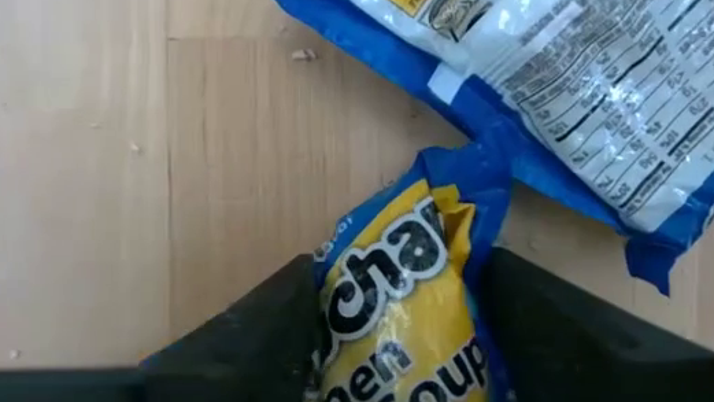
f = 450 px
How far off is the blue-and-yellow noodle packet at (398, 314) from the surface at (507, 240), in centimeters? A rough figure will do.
Estimated: 5cm.
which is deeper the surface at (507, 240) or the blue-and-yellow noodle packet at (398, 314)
Probably the surface at (507, 240).
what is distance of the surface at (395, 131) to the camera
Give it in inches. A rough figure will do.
5in or so.
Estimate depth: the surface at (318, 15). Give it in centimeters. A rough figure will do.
Close to 10cm.
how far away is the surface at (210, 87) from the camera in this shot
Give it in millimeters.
Roughly 118mm.
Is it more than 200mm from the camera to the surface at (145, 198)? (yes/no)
no
